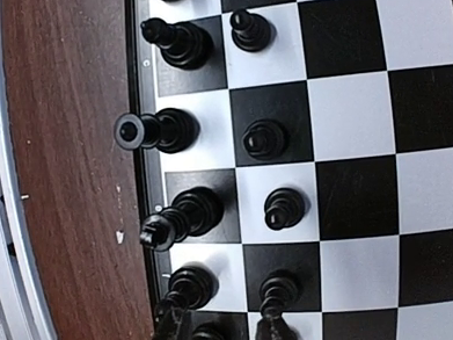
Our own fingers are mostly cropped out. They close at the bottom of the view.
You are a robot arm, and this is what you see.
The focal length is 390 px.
Which direction and how far sideways to align the fingertips with the board near column 417, row 71? 7.4 cm to the right.
Forward gap along the gripper's pointing direction between gripper tips and the board near column 417, row 71? 6.9 cm.
Looking at the wrist camera feed, what's the up/down separation between the board near column 417, row 71 and the gripper's pointing line? 4.7 cm up.
